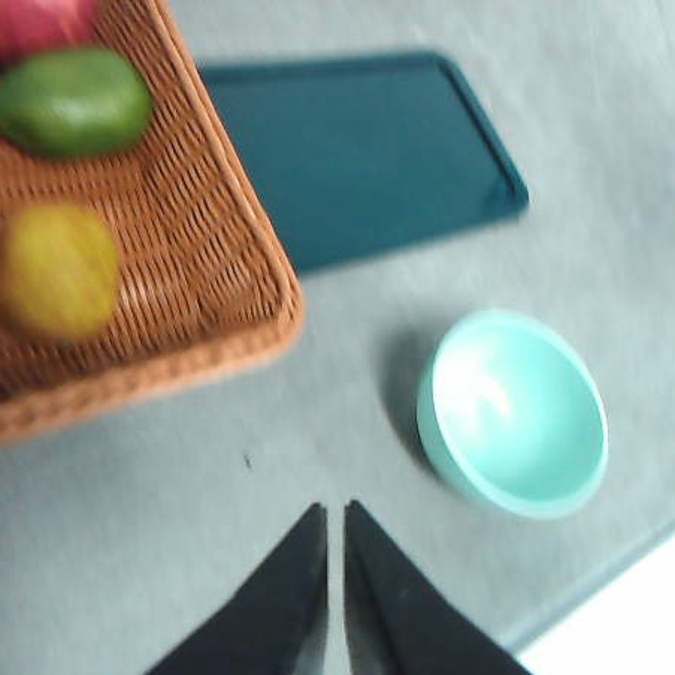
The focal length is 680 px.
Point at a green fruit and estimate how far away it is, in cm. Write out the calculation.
Position in the image: (67, 103)
Endpoints: (65, 50), (71, 156)
Size in pixels = sqrt((71 - 65)**2 + (156 - 50)**2) = 106 px
Actual size ~ 5.4 cm
Distance from the camera = focal length * actual size / size in pixels = 680 * 5.4 / 106 = 34.6 cm
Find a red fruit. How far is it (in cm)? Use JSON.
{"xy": [12, 30], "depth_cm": 34.9}
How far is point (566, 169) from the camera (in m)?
0.580
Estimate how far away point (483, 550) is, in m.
0.410
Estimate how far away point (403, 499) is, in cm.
40.1
